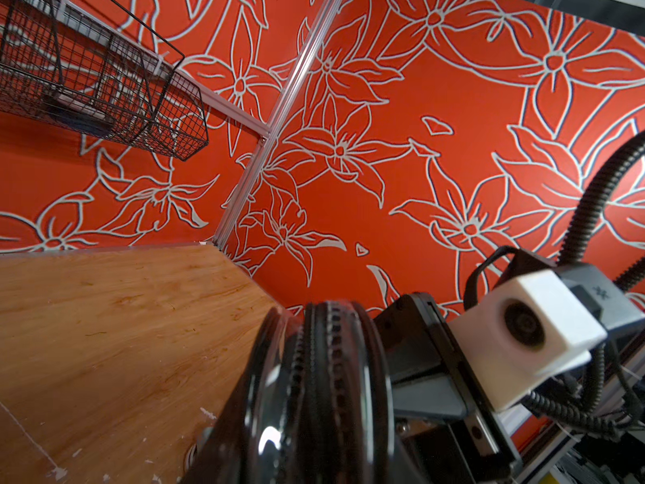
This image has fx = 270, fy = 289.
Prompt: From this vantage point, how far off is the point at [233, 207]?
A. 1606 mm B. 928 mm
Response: B.

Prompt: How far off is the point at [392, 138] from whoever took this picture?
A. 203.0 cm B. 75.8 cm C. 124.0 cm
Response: B.

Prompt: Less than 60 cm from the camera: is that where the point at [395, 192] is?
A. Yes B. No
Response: B.

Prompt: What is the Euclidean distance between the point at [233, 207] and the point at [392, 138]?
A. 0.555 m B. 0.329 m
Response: A.

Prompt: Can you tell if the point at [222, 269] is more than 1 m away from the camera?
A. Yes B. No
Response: B.

